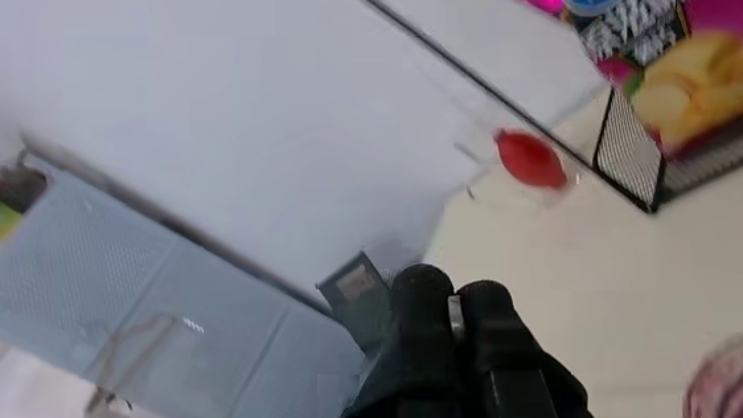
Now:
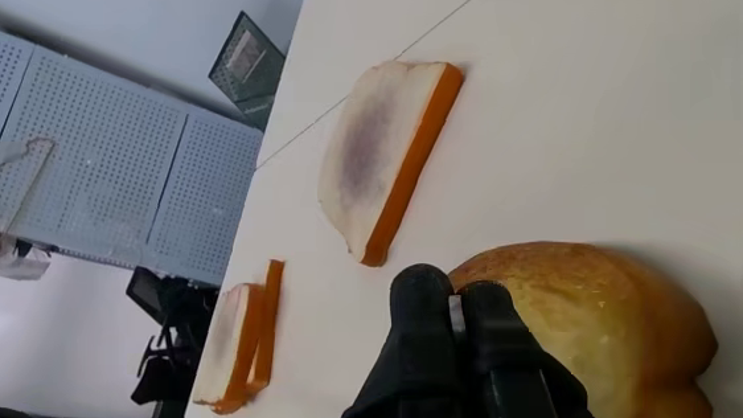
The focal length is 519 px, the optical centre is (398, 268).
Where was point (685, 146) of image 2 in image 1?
out of view
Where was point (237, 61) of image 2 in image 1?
[346, 283]
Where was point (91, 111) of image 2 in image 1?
[210, 296]
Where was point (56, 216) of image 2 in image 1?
[155, 383]
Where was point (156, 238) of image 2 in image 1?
out of view
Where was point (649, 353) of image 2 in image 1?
out of view
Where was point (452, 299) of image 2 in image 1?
on the gripper
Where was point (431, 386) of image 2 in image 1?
on the gripper
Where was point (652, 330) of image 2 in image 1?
out of view
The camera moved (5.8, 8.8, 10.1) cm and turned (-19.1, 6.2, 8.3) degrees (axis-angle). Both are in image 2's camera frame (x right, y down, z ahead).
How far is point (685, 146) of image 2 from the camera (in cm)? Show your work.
In image 1: out of view, so can't triangulate
Depth by eye ≈ 13.7 cm
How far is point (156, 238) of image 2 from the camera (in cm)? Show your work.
In image 1: out of view, so can't triangulate
Depth by eye ≈ 142.5 cm
